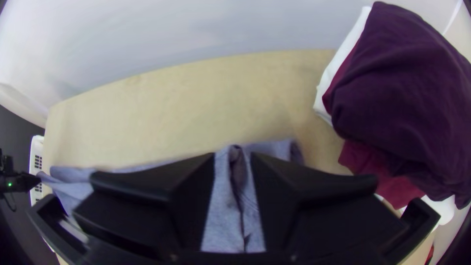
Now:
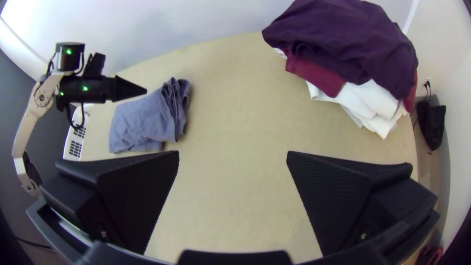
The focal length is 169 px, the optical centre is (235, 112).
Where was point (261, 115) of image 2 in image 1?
hidden
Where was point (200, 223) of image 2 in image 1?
out of view
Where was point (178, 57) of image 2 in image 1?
[125, 94]
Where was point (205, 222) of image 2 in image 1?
out of view
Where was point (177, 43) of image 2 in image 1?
[127, 61]
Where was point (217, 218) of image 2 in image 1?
out of view
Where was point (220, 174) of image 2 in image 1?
out of view
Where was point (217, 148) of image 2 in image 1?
out of view
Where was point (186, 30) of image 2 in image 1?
[137, 42]
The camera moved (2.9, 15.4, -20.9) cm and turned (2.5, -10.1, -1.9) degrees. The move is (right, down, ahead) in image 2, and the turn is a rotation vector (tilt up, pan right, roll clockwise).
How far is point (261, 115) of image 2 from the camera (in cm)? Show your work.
Match in image 1: hidden, so can't triangulate
Depth by eye ≈ 34.7 cm
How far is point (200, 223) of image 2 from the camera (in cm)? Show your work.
Match in image 1: out of view, so can't triangulate
Depth by eye ≈ 29.2 cm
